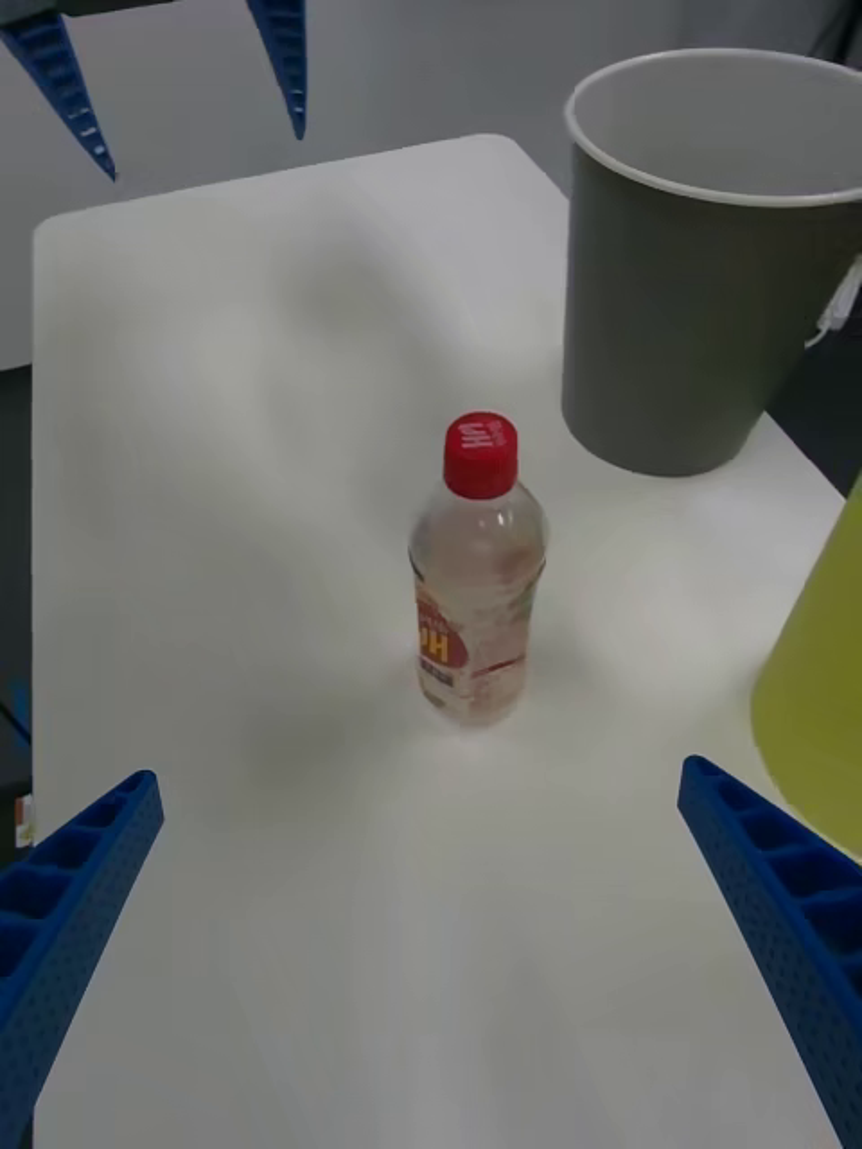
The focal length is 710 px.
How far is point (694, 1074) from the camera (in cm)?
33.0
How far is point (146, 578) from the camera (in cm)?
50.5
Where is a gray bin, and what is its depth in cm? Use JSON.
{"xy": [699, 270], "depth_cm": 40.1}
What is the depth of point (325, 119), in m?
1.592
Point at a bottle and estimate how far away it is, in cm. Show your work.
Location: (478, 577)
Endpoints: (408, 556), (539, 579)
Size in the image = √((539 − 408)² + (579 − 556)²) = 133 px
True size ≈ 6.2 cm
Distance from the camera = focal length × true size ÷ size in the image = 710 × 6.2 ÷ 133 = 33.1 cm
